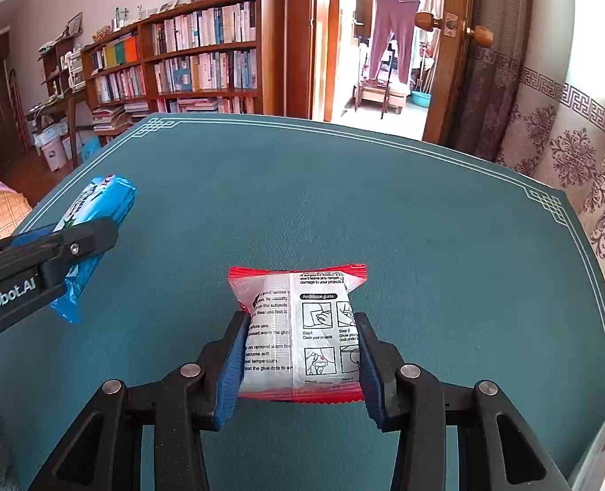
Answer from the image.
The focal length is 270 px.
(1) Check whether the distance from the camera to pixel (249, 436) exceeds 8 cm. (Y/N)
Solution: Y
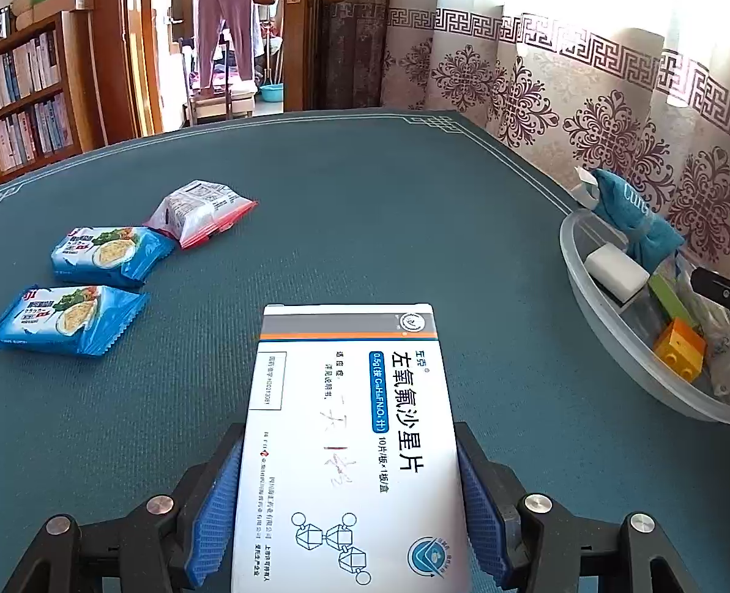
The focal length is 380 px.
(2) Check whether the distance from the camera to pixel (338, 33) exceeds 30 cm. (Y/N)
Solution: Y
